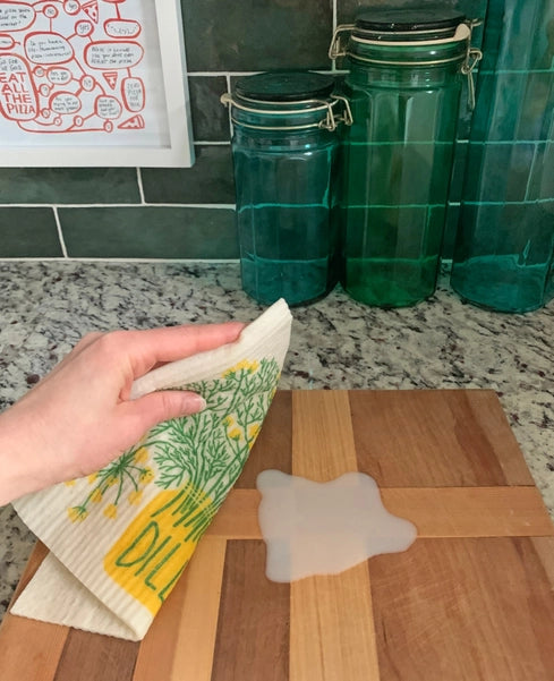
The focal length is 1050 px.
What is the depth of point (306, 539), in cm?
51.8
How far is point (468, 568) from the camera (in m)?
0.504
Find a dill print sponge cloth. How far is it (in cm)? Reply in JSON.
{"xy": [154, 491], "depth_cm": 50.6}
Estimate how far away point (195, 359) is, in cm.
51.6
